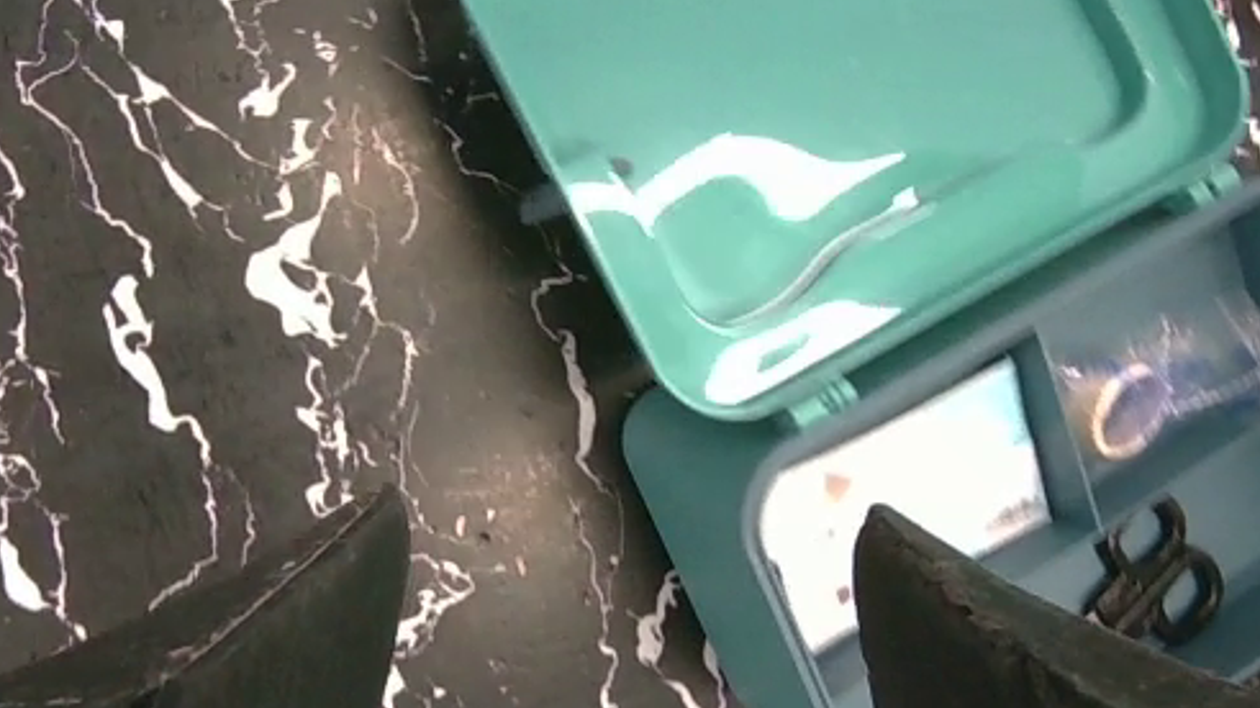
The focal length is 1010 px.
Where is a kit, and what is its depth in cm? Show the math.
Position in the image: (855, 44)
Endpoints: (630, 416), (1240, 132)
Apparent size = √((1240 - 630)² + (416 - 132)²) = 673 px
True size ≈ 22.1 cm
Distance = focal length · true size / apparent size = 1010 · 22.1 / 673 = 33.2 cm
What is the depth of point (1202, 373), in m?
0.325
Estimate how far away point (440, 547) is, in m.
0.373
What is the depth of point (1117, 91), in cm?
32.8
